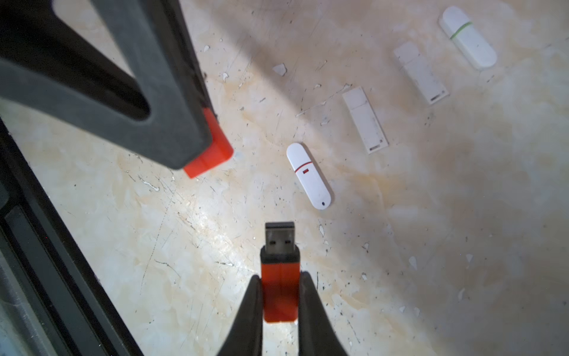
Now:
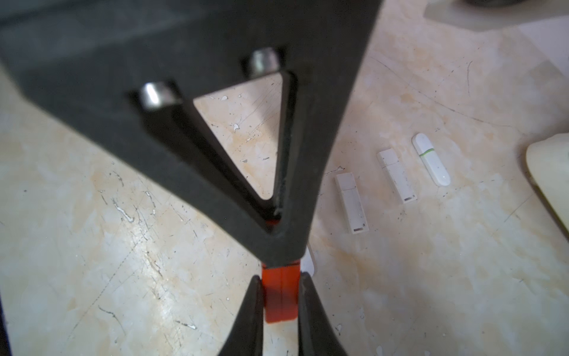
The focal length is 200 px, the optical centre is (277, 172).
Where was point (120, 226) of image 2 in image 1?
[150, 196]
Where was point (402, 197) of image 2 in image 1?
[428, 97]
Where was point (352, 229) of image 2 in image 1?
[368, 148]
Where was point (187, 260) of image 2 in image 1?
[212, 212]
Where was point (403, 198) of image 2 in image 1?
[428, 99]
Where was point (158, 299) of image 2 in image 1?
[197, 247]
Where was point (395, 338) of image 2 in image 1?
[430, 248]
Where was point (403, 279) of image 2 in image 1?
[435, 188]
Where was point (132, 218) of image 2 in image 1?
[157, 188]
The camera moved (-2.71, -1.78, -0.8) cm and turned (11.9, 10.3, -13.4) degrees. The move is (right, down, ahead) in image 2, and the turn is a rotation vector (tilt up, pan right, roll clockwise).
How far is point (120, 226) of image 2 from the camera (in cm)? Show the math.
Same point in image 1: (150, 196)
Lens distortion: small
Corrected for the turn = (150, 196) rotated by (-11.9, -10.3, 13.4) degrees = (79, 205)
Shift in x = 79 - 120 = -41 px
Pixels from centre = 79 - 277 = -198 px
Depth = (focal length · move right - pixels from centre · move ahead) / shift = (200 · (-2.71) - (-198) · (-0.8)) / (-41) = (-542 - 158.4) / (-41) = -700.4 / (-41) = 17.1 cm
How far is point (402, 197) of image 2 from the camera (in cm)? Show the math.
Same point in image 1: (428, 97)
Lens distortion: small, but non-square pixels can throw off triangulation
Depth by eye ≈ 20.7 cm
